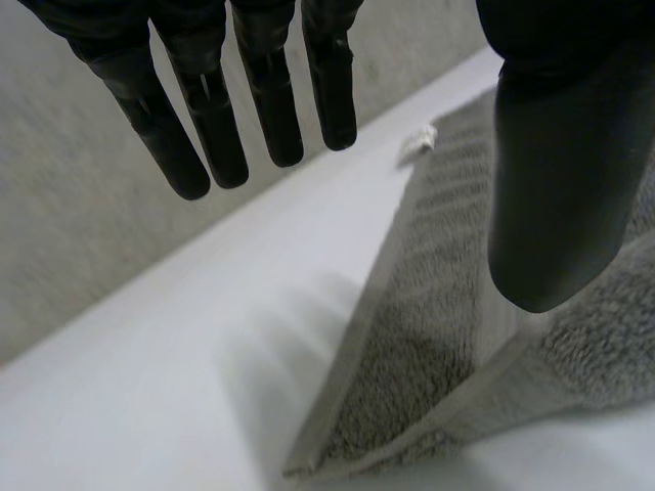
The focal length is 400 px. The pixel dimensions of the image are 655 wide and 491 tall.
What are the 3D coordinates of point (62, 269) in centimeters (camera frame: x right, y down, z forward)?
(-34.7, 2.7, 52.1)

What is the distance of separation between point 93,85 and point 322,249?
37.5 cm

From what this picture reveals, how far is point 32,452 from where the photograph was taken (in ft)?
1.004

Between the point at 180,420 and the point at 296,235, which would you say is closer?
the point at 180,420

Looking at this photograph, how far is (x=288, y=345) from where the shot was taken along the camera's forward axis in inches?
11.37

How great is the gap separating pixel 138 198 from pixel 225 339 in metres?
0.315

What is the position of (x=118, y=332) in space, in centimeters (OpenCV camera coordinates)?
(-22.6, 9.0, 42.9)

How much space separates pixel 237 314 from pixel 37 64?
402 millimetres

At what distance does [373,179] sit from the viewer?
46.8 cm

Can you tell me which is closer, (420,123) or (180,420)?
(180,420)

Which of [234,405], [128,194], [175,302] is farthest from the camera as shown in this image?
[128,194]

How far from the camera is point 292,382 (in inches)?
10.11

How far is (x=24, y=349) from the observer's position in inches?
20.29

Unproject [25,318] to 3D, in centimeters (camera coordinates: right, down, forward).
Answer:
(-39.0, 9.0, 51.2)

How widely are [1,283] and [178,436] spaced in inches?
15.68

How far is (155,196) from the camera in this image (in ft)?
1.823

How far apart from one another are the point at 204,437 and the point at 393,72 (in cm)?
63.8

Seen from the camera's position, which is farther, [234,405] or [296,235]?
[296,235]

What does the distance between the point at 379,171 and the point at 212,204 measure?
259mm

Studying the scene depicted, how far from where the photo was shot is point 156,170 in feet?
1.806

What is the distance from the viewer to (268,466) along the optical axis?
21.2 centimetres

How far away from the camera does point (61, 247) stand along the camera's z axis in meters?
0.516

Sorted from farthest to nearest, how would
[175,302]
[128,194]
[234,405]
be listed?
[128,194], [175,302], [234,405]
